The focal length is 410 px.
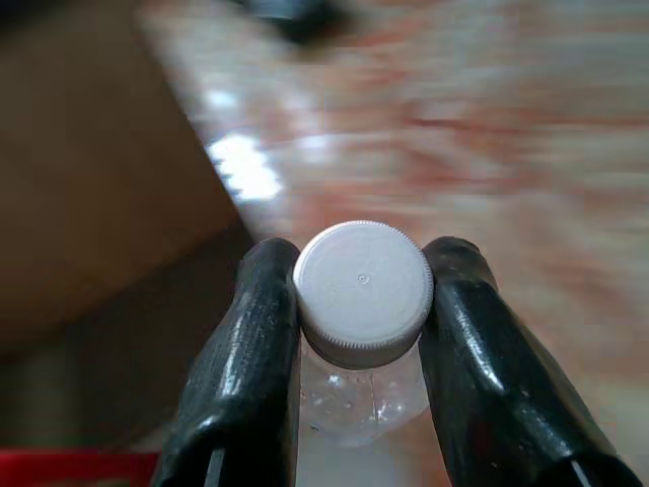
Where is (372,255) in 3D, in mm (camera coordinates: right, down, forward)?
(9, 3, 86)

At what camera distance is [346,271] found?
0.084 meters

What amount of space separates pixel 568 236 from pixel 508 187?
1.94 inches

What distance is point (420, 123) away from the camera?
0.321 meters

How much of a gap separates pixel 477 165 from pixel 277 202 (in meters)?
0.145

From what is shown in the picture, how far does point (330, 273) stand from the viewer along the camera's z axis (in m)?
0.084

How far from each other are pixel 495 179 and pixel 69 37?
937 millimetres

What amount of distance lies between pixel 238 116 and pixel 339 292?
1.110 ft

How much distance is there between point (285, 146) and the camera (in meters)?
0.343

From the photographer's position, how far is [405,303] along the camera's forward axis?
80mm

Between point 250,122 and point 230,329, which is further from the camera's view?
point 250,122

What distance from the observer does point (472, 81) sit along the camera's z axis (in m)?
0.335

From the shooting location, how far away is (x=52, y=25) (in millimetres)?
831

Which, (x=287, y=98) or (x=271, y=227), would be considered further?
(x=287, y=98)

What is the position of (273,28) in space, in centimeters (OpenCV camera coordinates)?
(-5.7, -22.2, 42.9)

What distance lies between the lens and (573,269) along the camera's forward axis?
226 mm

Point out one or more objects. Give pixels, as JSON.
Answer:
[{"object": "small water bottle", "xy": [364, 294]}]

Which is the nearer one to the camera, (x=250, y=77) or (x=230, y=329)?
(x=230, y=329)
